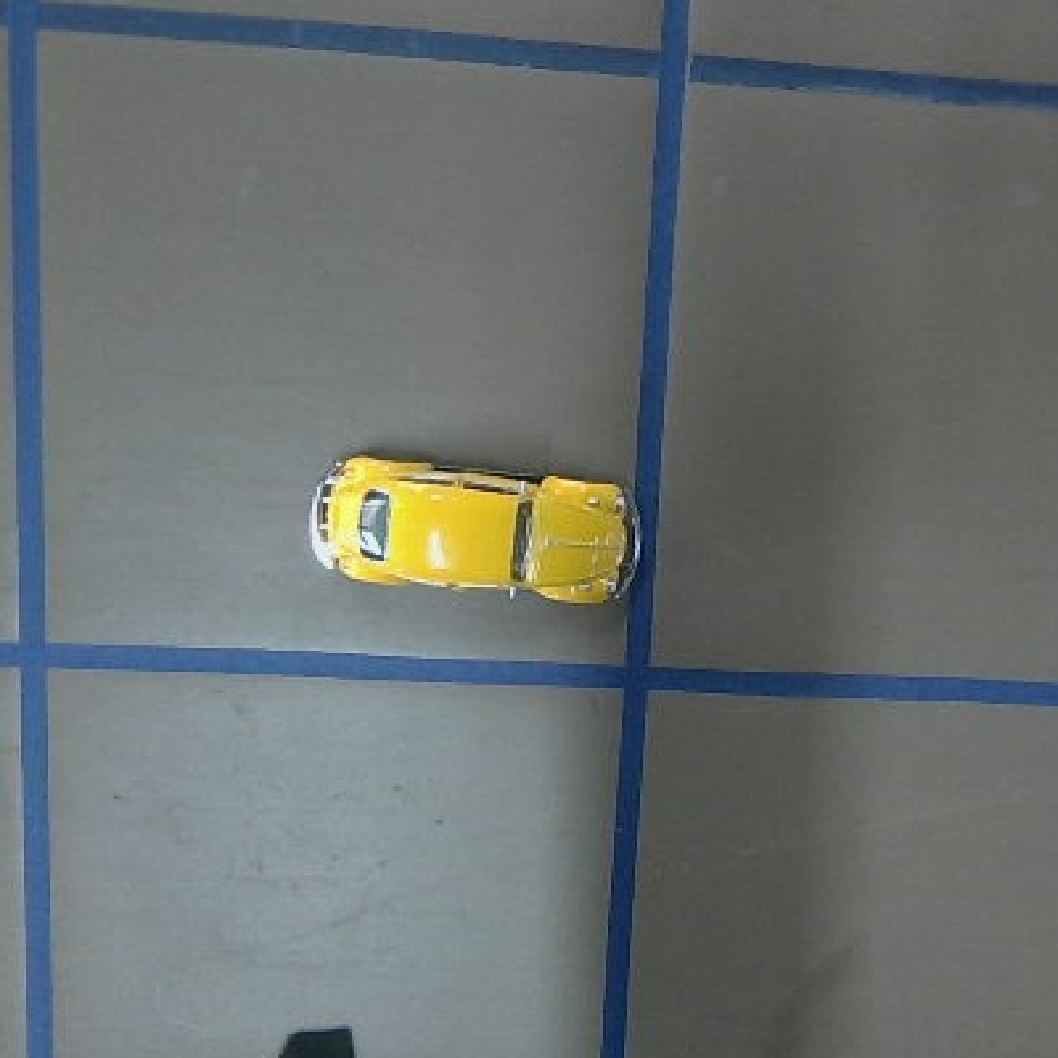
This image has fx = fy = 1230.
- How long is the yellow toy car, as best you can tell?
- approximately 129 mm
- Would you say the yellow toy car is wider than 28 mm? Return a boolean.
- true
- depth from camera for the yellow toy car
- approximately 454 mm
